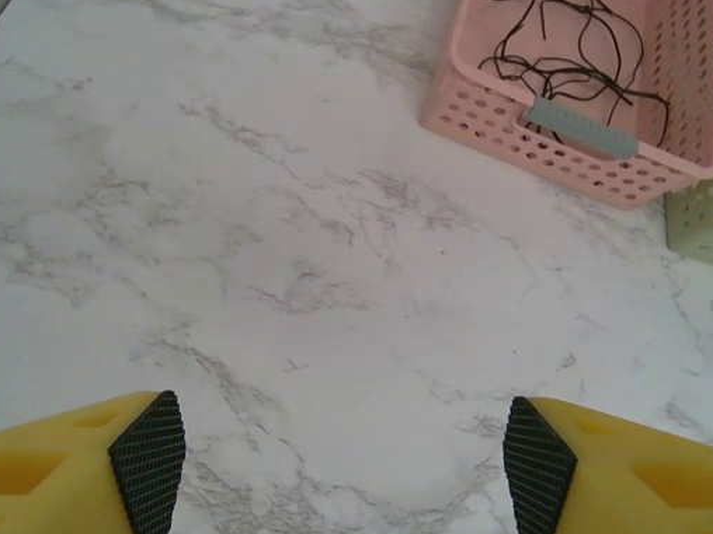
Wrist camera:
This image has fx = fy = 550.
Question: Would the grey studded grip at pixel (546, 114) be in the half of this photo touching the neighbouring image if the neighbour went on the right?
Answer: yes

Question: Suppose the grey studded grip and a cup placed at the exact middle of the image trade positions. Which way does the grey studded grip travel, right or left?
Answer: left

